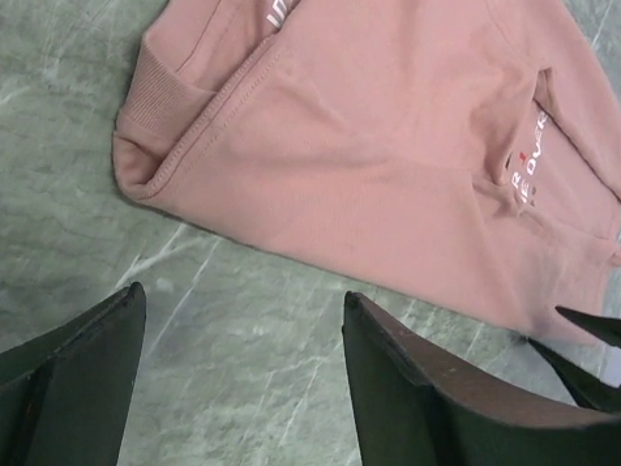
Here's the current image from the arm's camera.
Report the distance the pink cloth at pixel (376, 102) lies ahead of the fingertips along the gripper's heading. 5.9 inches.
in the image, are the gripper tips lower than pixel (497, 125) Yes.
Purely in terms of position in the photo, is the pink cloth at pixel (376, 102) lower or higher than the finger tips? Higher.
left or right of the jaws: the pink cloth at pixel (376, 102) Right.
